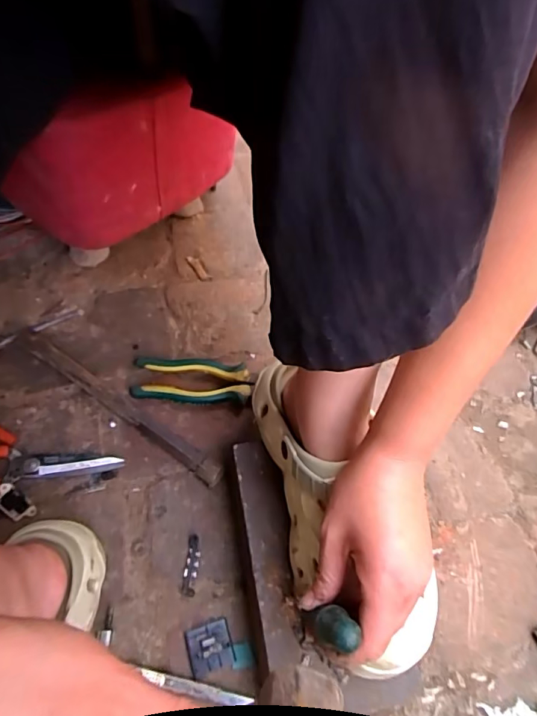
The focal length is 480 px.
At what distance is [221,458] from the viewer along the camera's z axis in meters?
0.505

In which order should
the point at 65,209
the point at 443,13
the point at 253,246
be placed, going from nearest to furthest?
the point at 443,13, the point at 65,209, the point at 253,246

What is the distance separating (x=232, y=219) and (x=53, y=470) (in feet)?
1.307

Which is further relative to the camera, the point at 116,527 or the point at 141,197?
the point at 141,197

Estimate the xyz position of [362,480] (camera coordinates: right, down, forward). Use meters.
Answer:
(0.060, 0.078, 0.305)

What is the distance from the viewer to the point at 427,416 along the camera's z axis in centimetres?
29.3

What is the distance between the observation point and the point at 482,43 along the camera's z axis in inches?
5.67

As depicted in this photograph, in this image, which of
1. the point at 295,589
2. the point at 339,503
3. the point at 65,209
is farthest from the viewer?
the point at 65,209

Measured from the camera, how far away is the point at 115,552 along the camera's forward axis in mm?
448

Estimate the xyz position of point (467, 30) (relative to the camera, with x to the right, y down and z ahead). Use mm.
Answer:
(60, -99, 144)

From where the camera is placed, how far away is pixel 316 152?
0.187m

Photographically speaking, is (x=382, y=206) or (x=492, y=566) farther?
(x=492, y=566)

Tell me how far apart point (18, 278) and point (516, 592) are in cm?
64.9

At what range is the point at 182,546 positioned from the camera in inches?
17.94

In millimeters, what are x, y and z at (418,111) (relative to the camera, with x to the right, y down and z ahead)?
(51, -84, 162)

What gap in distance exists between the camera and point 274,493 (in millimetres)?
432

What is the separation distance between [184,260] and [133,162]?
0.166m

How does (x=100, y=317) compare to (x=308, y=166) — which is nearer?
(x=308, y=166)

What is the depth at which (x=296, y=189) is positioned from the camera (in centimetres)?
20.1

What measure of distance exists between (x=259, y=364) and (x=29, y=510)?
0.280 m

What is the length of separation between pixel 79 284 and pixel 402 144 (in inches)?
19.65

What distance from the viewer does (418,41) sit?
15.2 centimetres

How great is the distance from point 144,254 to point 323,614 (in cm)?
47.6
